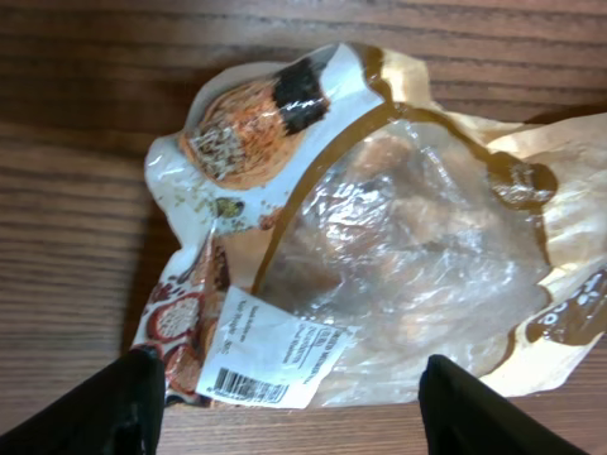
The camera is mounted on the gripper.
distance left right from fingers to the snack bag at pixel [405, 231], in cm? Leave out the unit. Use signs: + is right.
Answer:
4.1
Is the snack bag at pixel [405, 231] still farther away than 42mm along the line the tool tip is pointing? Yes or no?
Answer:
yes
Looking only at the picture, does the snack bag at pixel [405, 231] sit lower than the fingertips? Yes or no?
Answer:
no
